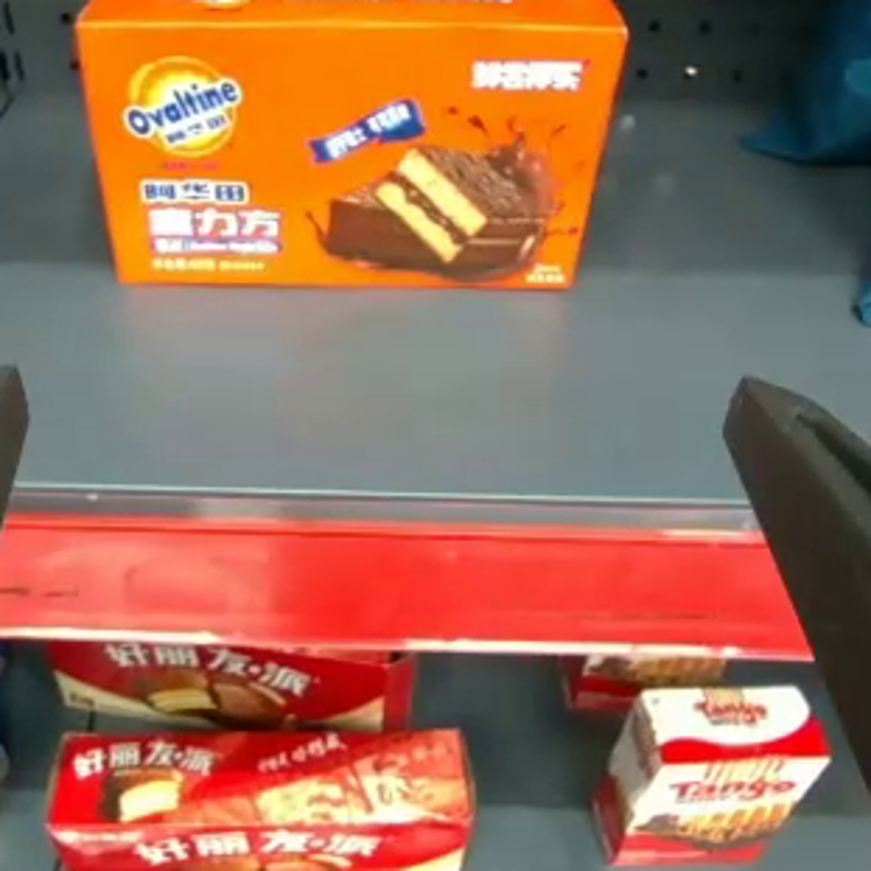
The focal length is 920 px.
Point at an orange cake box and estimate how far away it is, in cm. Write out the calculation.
Position in the image: (351, 133)
Opposite edges: (93, 133), (605, 136)
Apparent size = sqrt((605 - 93)**2 + (136 - 133)**2) = 512 px
Actual size ~ 18.7 cm
Distance from the camera = focal length * actual size / apparent size = 920 * 18.7 / 512 = 33.6 cm
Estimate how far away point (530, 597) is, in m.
0.288
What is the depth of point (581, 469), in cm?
29.7
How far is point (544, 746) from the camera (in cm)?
62.4
